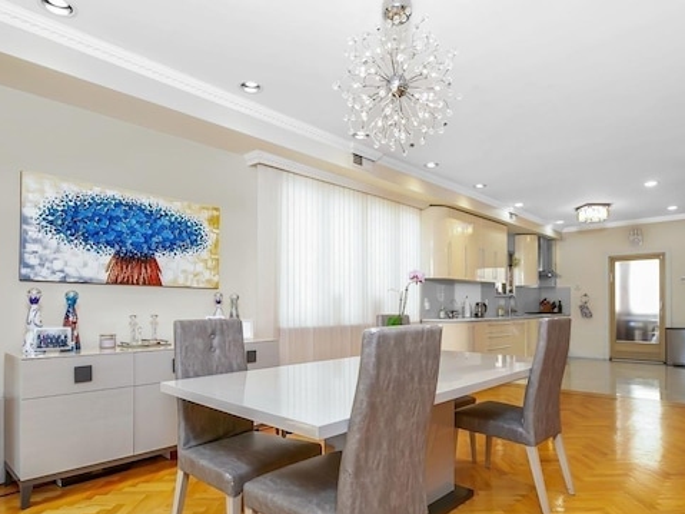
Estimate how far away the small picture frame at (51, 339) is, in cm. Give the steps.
Edge pixels: (34, 340), (72, 340)
Actual size: about 23.8 cm
Size in the image = 72 - 34 = 38 px
Focal length: about 440 px
Distance = focal length * actual size / size in the image = 440 * 23.8 / 38 = 275.6 cm
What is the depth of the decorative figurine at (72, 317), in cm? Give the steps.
Edge pixels: (71, 290), (73, 350)
Actual size: about 38.9 cm
Size in the image = sqrt((73 - 71)^2 + (350 - 290)^2) = 60 px
Distance = focal length * actual size / size in the image = 440 * 38.9 / 60 = 285.3 cm
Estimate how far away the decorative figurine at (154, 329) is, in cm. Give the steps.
Edge pixels: (154, 313), (154, 342)
Actual size: about 21.7 cm
Size in the image = 342 - 313 = 29 px
Distance = focal length * actual size / size in the image = 440 * 21.7 / 29 = 329.2 cm
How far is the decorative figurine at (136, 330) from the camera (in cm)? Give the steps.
Edge pixels: (134, 314), (136, 345)
Actual size: about 22.9 cm
Size in the image = sqrt((136 - 134)^2 + (345 - 314)^2) = 31 px
Distance = focal length * actual size / size in the image = 440 * 22.9 / 31 = 325.0 cm
